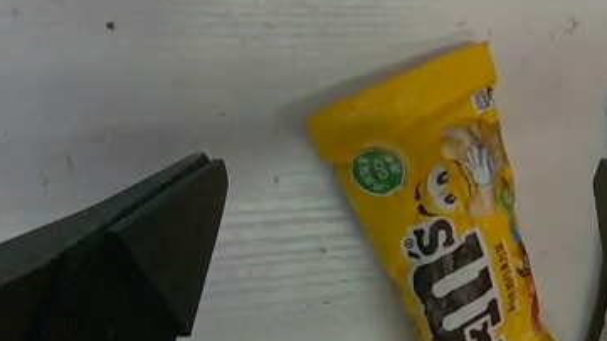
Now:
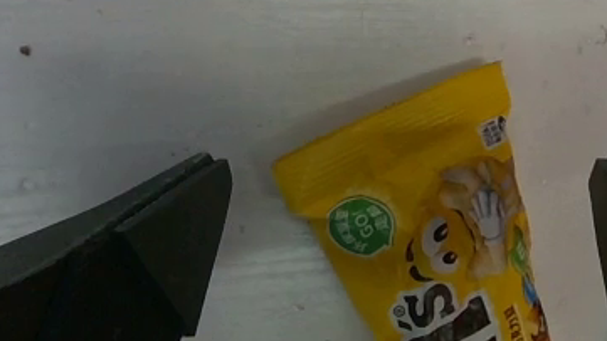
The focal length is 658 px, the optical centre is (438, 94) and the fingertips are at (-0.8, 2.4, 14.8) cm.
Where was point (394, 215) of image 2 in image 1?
[405, 162]
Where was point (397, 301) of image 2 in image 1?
[407, 234]
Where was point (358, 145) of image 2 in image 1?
[375, 106]
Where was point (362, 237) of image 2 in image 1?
[379, 179]
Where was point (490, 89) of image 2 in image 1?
[480, 65]
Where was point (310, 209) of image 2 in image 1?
[336, 156]
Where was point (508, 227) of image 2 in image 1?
[496, 177]
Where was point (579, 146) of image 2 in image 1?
[553, 117]
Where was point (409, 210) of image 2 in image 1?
[416, 158]
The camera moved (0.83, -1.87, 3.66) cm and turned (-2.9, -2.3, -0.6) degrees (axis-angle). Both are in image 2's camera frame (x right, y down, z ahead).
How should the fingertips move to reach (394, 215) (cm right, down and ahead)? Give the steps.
Match in image 1: (405, 162)
Lens distortion: small
Corrected for the turn = (405, 162) rotated by (2.9, 2.3, 0.6) degrees = (431, 128)
Disparity in y = 128 - 215 = -87 px
Pixels from centre = 128 - 94 = 34 px
Depth = (focal length × move down - pixels from centre × move ahead) / disparity = (658 × (-1.87) - 34 × 3.66) / (-87) = (-1230.46 - 124.44) / (-87) = -1354.9 / (-87) = 15.6 cm
Right of the camera = (x - centre x) × depth / focal length = (394 - 438) × 15.6 / 658 = -1.0 cm
Down from the camera = (y - centre y) × depth / focal length = (215 - 94) × 15.6 / 658 = 2.9 cm
Offset = (right, down, depth) - fingertips = (-1.0, 2.9, 15.6) - (-0.8, 2.4, 14.8) = (-0.2, 0.5, 0.8) cm
Would the fingertips close on that exact spot? yes
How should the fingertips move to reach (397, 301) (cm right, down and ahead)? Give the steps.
Match in image 1: (407, 234)
Lens distortion: small
Corrected for the turn = (407, 234) rotated by (2.9, 2.3, 0.6) degrees = (432, 199)
Disparity in y = 199 - 301 = -102 px
Pixels from centre = 199 - 94 = 105 px
Depth = (focal length × move down - pixels from centre × move ahead) / disparity = (658 × (-1.87) - 105 × 3.66) / (-102) = (-1230.46 - 384.3) / (-102) = -1614.76 / (-102) = 15.8 cm
Right of the camera = (x - centre x) × depth / focal length = (397 - 438) × 15.8 / 658 = -1.0 cm
Down from the camera = (y - centre y) × depth / focal length = (301 - 94) × 15.8 / 658 = 5.0 cm
Offset = (right, down, depth) - fingertips = (-1.0, 5.0, 15.8) - (-0.8, 2.4, 14.8) = (-0.2, 2.6, 1.0) cm
Would the fingertips close on that exact spot? no
